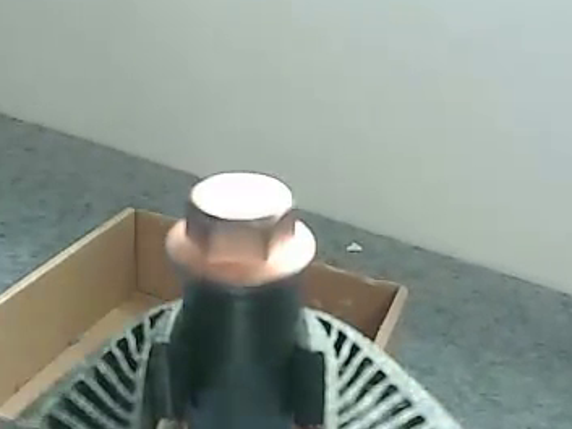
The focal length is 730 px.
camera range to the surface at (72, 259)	342 mm
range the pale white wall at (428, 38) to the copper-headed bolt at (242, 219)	362 mm
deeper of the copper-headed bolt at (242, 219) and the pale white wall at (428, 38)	the pale white wall
